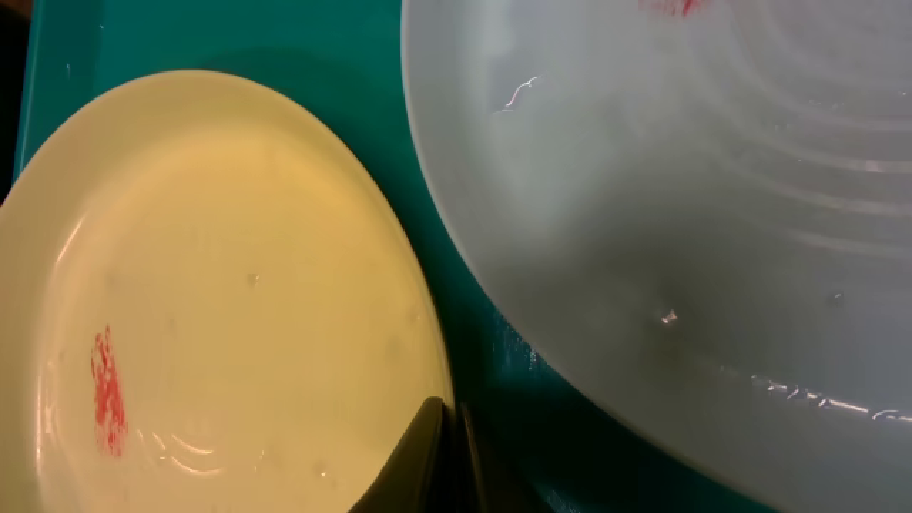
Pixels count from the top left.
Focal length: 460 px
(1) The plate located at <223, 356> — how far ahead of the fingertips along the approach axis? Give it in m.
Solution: 0.037 m
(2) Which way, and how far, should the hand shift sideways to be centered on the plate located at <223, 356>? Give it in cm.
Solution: 6.7 cm left
